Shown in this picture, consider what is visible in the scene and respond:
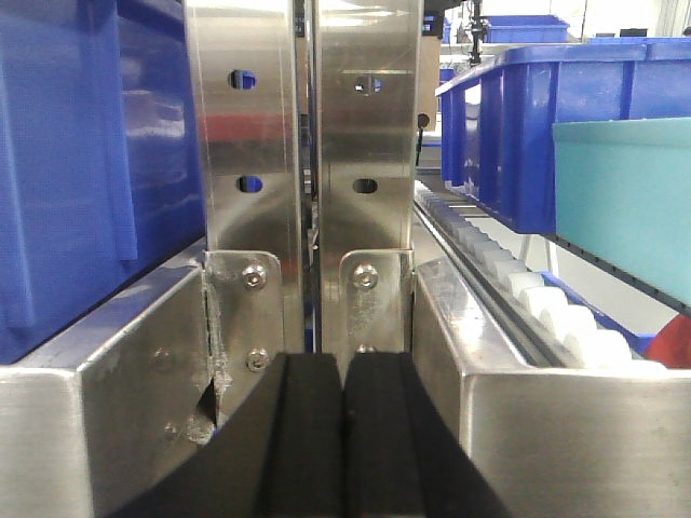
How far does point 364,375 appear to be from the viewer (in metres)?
0.09

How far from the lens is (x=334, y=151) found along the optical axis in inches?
10.07

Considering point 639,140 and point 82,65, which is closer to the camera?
point 82,65

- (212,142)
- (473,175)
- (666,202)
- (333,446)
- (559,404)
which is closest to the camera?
(333,446)

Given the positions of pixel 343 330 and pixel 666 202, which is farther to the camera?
pixel 666 202

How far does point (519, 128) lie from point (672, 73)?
0.14 meters

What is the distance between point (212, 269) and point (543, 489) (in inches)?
6.83

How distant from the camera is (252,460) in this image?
7.2 cm

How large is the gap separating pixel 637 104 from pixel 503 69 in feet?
0.40

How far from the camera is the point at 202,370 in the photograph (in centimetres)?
26.7

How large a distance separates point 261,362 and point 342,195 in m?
0.10

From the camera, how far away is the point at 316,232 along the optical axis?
270mm

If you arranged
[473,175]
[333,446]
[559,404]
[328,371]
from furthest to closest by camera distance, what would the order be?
[473,175], [559,404], [328,371], [333,446]

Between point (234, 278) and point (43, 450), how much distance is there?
0.406ft

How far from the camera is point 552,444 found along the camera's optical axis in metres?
0.15

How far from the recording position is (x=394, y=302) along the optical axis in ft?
0.89

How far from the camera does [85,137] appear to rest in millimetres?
260

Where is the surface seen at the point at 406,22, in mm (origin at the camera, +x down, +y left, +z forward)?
(-94, -32, 236)

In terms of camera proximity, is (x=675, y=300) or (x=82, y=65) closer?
(x=82, y=65)

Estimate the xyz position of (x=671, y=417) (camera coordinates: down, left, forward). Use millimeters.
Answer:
(53, -97, 154)

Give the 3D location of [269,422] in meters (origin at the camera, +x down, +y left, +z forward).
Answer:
(0.029, 0.010, 0.082)

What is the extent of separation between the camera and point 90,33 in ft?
0.85

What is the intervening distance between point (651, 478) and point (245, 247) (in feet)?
0.61
